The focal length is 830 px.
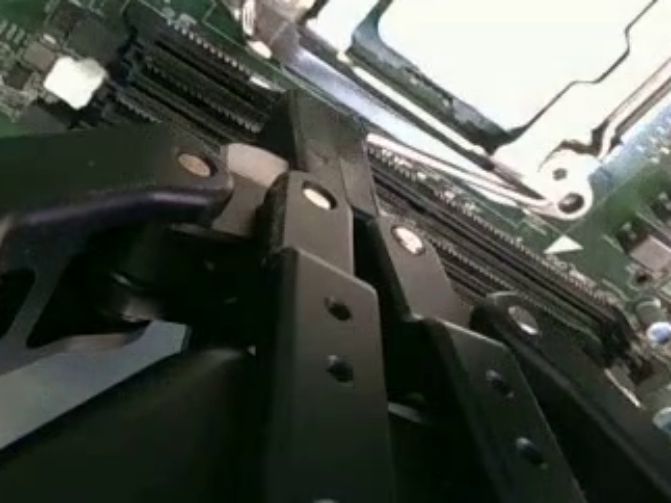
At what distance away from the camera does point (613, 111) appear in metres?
0.172

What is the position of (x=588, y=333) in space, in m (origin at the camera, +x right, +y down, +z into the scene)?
(0.062, 0.020, 0.213)

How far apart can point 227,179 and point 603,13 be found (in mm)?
83

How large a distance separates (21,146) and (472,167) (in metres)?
0.107

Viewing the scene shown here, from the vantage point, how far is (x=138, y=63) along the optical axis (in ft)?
0.481

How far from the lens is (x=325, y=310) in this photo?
0.096 m

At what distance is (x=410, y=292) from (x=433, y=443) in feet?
0.086

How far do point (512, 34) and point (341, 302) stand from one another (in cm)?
8.0

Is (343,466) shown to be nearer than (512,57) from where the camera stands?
Yes

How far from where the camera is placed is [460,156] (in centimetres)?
17.7

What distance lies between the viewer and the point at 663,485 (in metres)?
0.103

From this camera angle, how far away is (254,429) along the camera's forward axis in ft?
0.255

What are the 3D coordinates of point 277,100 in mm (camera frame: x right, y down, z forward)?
(-11, -29, 155)

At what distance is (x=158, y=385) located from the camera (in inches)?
3.29

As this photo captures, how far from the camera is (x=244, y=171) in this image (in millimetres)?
130

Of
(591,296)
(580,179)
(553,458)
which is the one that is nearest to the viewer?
(553,458)

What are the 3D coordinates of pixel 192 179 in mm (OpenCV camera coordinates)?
(-20, -10, 111)

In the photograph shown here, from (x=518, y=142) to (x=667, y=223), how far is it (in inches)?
1.69

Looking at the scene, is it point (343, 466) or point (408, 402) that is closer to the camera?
point (343, 466)

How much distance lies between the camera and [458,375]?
0.098 meters

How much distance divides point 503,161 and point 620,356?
0.062 metres

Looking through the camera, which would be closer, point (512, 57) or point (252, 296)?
point (252, 296)

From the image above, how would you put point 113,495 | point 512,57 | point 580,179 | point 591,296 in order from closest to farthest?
1. point 113,495
2. point 512,57
3. point 580,179
4. point 591,296
